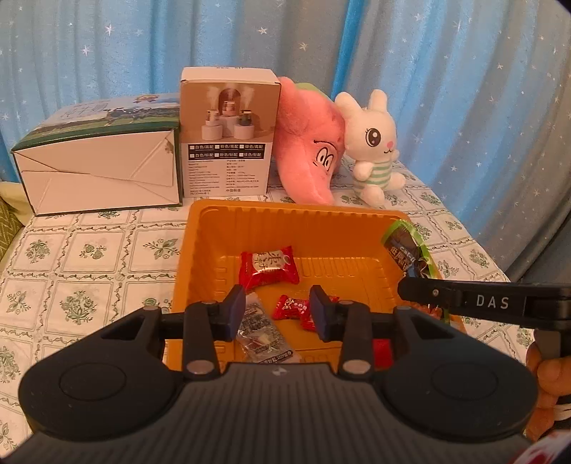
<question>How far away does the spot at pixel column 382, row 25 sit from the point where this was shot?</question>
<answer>Looks like 415 millimeters.</answer>
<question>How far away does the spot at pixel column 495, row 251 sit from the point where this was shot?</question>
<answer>Looks like 928 millimeters.</answer>
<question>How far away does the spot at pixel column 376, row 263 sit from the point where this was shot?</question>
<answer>Looks like 349 millimeters.</answer>
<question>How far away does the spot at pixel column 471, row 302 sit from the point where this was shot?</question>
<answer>Looks like 122 millimeters.</answer>
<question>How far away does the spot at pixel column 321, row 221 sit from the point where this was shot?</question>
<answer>Looks like 310 millimeters.</answer>
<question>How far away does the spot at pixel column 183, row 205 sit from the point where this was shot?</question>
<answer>Looks like 376 millimeters.</answer>
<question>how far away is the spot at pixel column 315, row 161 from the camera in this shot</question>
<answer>Around 398 millimeters.</answer>
